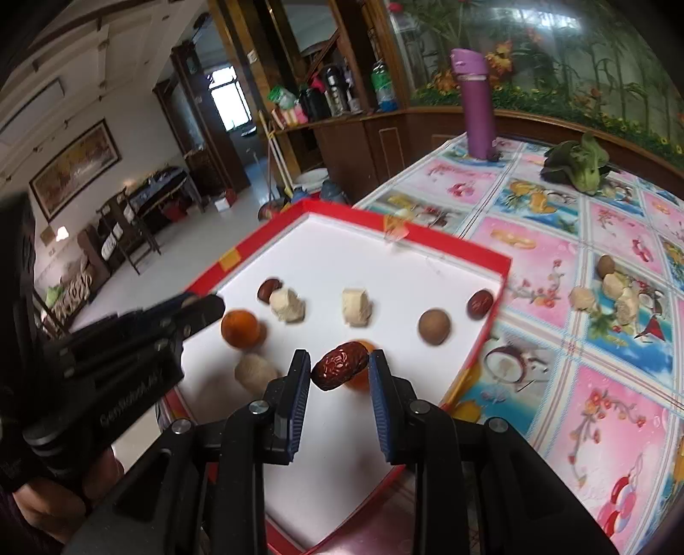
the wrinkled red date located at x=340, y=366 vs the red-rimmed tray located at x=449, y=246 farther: The red-rimmed tray.
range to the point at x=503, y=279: 18.8 cm.
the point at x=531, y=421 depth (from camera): 11.7 cm.
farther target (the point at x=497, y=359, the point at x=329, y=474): The point at x=497, y=359.
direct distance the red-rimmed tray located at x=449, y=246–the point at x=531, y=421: 16.2 cm.
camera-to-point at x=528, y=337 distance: 15.9 cm.
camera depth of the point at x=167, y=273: 212.9 cm.
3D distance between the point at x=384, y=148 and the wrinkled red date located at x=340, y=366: 148.4 cm.
